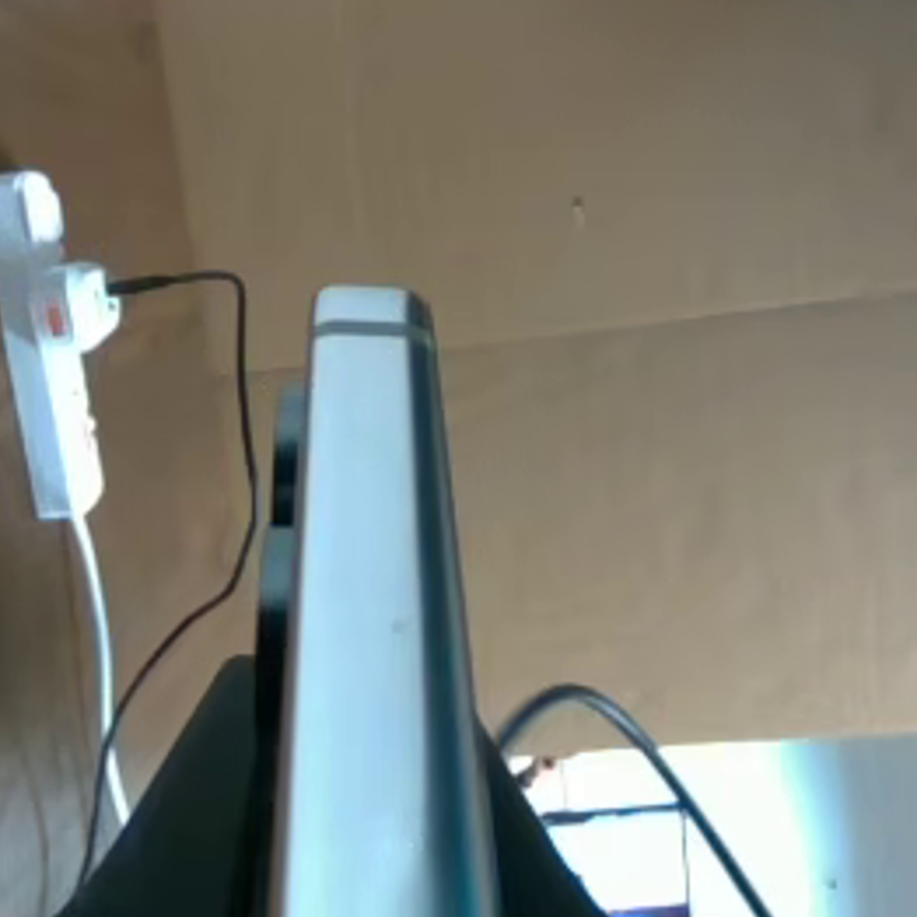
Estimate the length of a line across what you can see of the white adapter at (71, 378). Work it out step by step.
Physical span: about 20.6 cm
Endpoints: (30, 172), (96, 501)
Apparent span = sqrt((96 - 30)^2 + (501 - 172)^2) = 336 px
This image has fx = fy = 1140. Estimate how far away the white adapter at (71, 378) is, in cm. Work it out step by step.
Depth = focal length * physical span / apparent span = 1140 * 20.6 / 336 = 69.9 cm
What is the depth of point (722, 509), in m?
1.02
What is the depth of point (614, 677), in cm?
105.7
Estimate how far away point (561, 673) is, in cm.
106.4
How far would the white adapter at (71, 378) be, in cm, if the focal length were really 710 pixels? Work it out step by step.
Depth = focal length * physical span / apparent span = 710 * 20.6 / 336 = 43.5 cm
